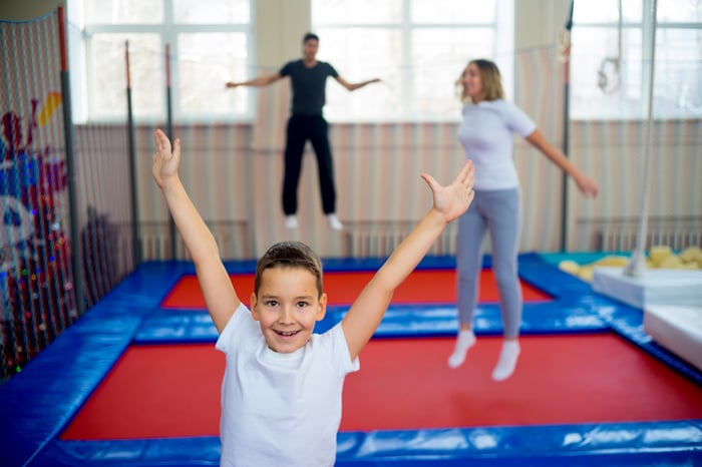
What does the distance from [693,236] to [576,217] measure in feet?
2.98

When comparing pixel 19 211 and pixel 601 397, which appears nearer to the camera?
pixel 601 397

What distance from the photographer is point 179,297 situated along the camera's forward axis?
423 cm

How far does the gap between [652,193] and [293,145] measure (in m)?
2.97

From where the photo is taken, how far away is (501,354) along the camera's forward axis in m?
2.65

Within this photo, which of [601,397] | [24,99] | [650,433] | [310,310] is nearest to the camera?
[310,310]

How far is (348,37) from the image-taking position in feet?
17.7

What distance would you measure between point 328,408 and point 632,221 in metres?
5.04

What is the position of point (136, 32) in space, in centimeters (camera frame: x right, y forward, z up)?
(-170, 538, 159)

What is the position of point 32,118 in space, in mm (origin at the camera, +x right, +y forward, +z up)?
(-1743, 3721, 628)

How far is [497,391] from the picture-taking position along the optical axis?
2.53m

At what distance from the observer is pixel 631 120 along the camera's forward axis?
5.45 meters

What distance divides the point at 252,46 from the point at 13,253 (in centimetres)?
295

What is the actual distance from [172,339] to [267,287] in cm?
231

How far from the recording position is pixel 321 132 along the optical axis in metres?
4.55

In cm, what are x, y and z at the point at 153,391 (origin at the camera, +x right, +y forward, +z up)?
(-75, 259, -60)

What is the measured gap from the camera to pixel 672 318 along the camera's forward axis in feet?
9.52

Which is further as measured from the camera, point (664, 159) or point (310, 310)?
point (664, 159)

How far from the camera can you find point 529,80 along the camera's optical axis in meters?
5.34

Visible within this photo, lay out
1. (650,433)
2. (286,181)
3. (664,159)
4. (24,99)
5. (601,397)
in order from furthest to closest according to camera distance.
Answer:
(664,159)
(286,181)
(24,99)
(601,397)
(650,433)

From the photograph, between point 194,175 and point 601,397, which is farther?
point 194,175

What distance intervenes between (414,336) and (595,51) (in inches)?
133

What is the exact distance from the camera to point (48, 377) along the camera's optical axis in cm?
257
